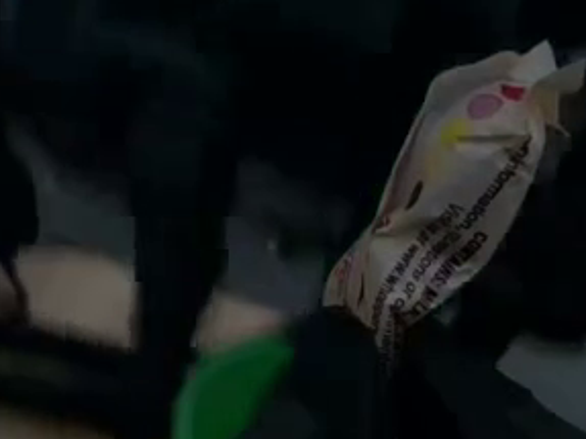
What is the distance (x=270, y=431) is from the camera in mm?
67

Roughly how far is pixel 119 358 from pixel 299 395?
467 mm

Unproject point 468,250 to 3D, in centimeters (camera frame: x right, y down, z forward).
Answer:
(2.6, 0.5, 9.7)

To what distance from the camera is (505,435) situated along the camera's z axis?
0.064 meters

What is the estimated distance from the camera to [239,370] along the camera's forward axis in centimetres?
39.7

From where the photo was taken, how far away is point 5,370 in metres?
0.466

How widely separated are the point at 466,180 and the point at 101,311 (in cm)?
51.1

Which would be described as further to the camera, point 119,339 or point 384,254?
point 119,339

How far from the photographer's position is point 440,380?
78 millimetres

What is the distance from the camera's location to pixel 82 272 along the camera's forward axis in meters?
0.591

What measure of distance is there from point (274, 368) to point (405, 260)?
1.086 feet

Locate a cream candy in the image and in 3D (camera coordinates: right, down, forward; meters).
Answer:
[460,184], at (0.024, -0.005, 0.094)

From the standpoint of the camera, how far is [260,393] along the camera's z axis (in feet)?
1.351

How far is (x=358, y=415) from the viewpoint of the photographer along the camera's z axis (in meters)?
0.070

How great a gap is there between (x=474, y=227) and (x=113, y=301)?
20.43 inches

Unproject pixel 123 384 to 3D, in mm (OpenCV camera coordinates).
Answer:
(-124, 123, 494)
